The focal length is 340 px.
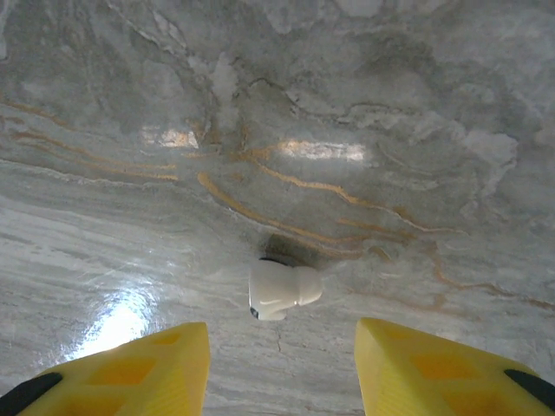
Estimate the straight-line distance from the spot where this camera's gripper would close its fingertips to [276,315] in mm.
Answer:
11

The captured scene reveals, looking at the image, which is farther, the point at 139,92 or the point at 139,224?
the point at 139,224

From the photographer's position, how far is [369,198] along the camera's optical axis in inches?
3.45

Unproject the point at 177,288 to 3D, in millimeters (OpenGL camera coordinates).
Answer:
(-38, -30, -126)

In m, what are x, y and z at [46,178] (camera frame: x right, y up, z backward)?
(-0.067, 0.008, -0.097)

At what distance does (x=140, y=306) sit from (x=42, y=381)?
0.252ft

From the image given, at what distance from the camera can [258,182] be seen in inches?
3.48

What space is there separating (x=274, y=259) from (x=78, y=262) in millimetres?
73

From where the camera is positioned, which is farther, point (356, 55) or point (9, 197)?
point (9, 197)

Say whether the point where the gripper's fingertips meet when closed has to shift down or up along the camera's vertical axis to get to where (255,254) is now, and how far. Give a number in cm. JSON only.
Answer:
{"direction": "up", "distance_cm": 2.1}

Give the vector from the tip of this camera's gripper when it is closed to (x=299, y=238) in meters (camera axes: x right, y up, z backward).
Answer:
(0.005, 0.026, -0.007)

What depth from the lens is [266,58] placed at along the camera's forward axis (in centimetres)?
6.7

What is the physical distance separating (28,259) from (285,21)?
12.6cm

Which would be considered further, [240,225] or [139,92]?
[240,225]

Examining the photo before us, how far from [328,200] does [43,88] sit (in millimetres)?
73

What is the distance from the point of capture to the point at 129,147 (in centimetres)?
8.6

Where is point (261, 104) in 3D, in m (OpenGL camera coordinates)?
(-0.004, 0.023, -0.074)

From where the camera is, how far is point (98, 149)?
0.286ft

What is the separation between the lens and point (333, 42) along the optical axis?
6.4cm

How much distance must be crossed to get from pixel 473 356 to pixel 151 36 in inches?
3.61

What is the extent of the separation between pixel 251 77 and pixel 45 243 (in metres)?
0.10

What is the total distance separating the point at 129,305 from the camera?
138mm

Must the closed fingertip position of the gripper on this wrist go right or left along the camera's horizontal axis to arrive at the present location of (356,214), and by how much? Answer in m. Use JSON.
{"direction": "right", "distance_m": 0.020}

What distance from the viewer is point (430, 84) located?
67 millimetres

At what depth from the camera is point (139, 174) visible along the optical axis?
91 mm
